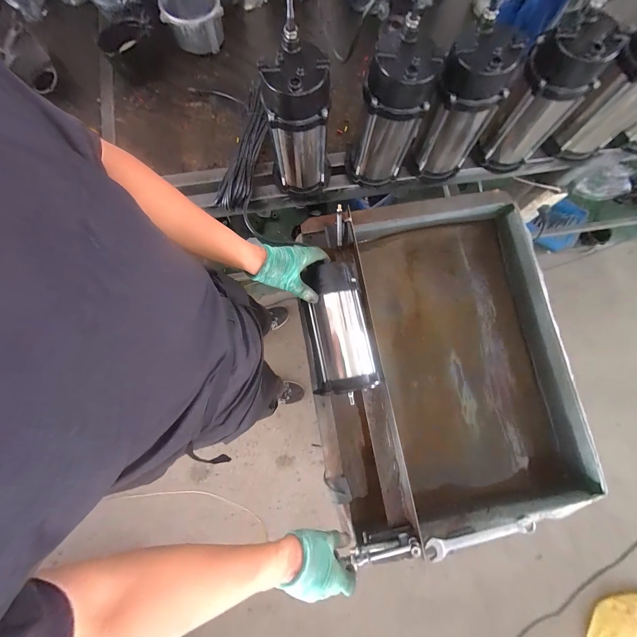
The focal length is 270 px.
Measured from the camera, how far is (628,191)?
159.1 cm

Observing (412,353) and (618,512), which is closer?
(412,353)

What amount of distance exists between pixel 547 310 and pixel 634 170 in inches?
70.02

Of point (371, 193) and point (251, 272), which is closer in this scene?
point (251, 272)

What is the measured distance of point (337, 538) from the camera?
47.7cm

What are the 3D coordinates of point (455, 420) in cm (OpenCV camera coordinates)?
(38.3, 28.6, 75.6)

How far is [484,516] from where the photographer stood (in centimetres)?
57.3

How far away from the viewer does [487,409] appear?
0.721 metres

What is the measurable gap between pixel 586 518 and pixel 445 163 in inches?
70.78

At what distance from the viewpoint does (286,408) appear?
137.0 cm

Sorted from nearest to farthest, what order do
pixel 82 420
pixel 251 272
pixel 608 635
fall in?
pixel 82 420 → pixel 251 272 → pixel 608 635

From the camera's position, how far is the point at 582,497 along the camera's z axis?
23.19 inches

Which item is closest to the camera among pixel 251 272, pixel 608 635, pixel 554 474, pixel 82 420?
pixel 82 420

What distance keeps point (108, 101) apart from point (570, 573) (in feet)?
8.312

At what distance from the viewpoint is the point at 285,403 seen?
53.29 inches

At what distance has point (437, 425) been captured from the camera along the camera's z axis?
77.1 cm

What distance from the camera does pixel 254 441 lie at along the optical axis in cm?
135.8

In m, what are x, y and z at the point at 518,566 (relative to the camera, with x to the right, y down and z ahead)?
(0.983, 1.216, 1.324)

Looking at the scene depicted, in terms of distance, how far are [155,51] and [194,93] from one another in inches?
6.90

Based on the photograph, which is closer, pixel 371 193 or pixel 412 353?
pixel 371 193

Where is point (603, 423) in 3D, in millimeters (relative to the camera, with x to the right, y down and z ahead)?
(1325, 490, 1254)

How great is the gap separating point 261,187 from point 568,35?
2.117ft

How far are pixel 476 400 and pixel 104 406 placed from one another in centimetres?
80.7
